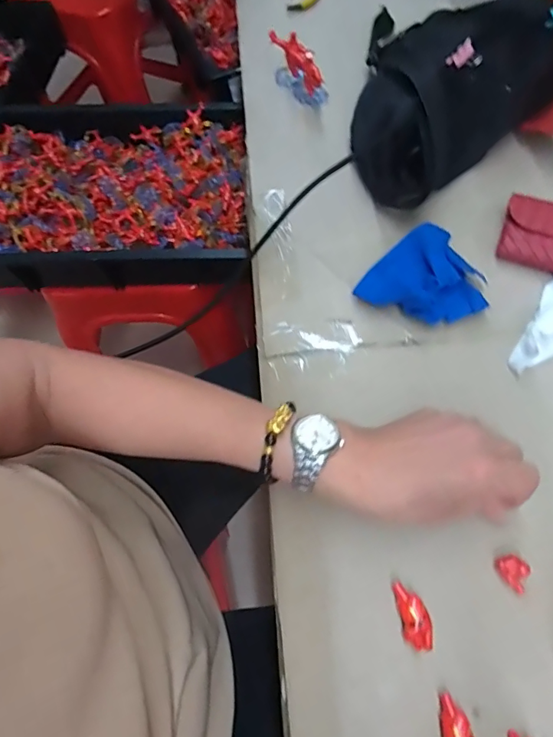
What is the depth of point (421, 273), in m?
0.390
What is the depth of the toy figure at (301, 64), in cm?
50.7
